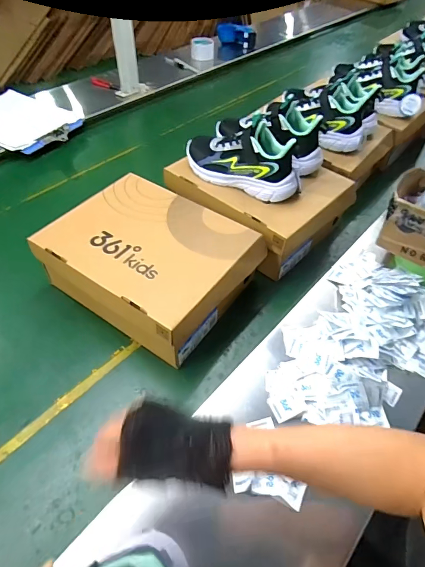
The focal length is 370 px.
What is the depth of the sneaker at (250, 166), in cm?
68.1
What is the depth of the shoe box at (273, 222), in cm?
76.4
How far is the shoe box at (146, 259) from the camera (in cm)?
63.9
